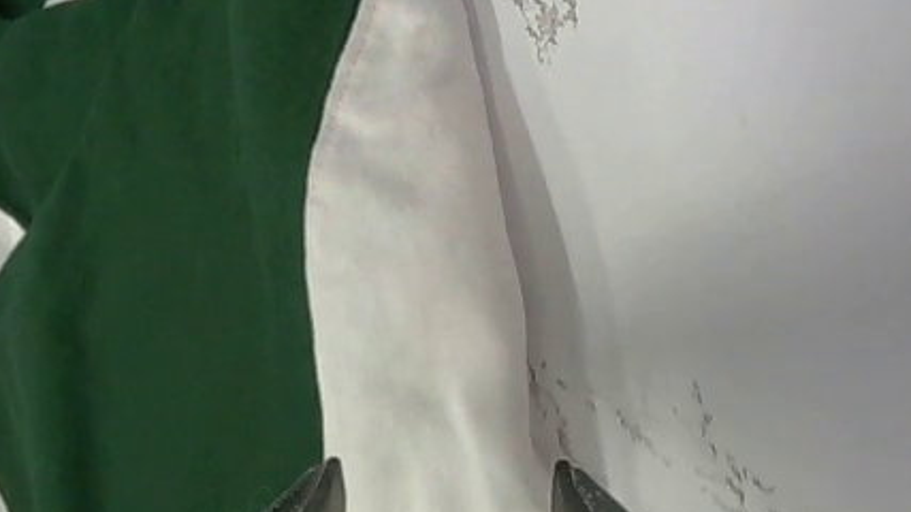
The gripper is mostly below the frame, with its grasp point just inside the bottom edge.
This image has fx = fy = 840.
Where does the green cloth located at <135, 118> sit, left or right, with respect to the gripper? left
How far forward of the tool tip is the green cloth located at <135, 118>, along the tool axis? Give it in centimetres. 14.2
